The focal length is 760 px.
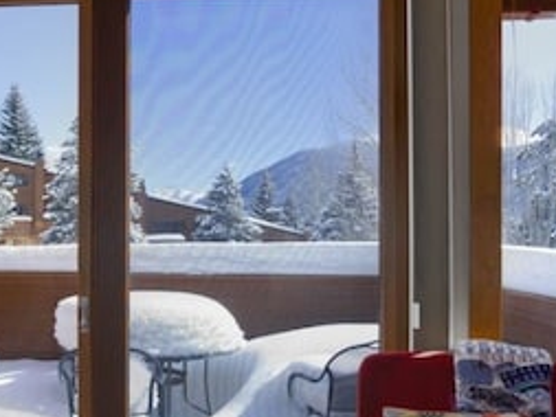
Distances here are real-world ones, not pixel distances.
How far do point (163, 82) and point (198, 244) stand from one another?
633 millimetres

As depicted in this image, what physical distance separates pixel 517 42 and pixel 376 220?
32.3 inches

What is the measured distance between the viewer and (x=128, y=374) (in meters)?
2.83

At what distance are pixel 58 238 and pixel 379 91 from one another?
52.5 inches

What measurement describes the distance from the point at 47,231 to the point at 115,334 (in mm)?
486

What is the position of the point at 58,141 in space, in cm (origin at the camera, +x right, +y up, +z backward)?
(-85, 26, -290)

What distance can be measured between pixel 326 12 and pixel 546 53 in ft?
2.67

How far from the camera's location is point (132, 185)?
2.89 meters

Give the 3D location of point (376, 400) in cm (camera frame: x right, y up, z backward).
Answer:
(30, -59, -235)

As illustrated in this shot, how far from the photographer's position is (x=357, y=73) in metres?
2.93

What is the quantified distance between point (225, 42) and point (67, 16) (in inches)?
24.4

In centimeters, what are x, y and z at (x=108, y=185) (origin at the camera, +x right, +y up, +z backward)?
(-64, 9, -286)

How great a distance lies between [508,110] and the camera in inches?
115

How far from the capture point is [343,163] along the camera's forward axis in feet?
9.55

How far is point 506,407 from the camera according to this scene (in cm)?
228

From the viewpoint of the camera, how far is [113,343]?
282 cm

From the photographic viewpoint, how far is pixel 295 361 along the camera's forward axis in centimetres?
291

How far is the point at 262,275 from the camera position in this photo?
2.90m
